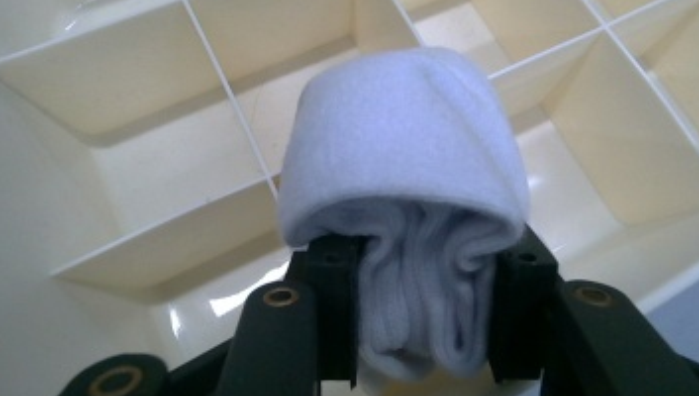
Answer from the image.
Q: Where along the depth axis is the spot at (200, 329), counting from the camera?
A: Roughly 0.149 meters.
Q: Where along the depth axis is the spot at (543, 20), counting from the camera?
A: Roughly 0.155 meters.
Q: Where along the depth axis is the spot at (303, 325), counting from the camera?
A: Roughly 0.065 meters.
Q: Where along the depth axis is the spot at (264, 60), counting from the camera?
A: Roughly 0.168 meters.
Q: Where along the depth axis is the spot at (539, 206), counting from the camera?
A: Roughly 0.163 meters.
Q: Where along the depth axis is the spot at (632, 234), counting from the camera?
A: Roughly 0.150 meters.
Q: Depth to the spot at (288, 131), please.
A: Roughly 0.172 meters.
Q: Kindly provide the distance between the spot at (288, 131) and the spot at (539, 206).
A: Roughly 0.102 meters.
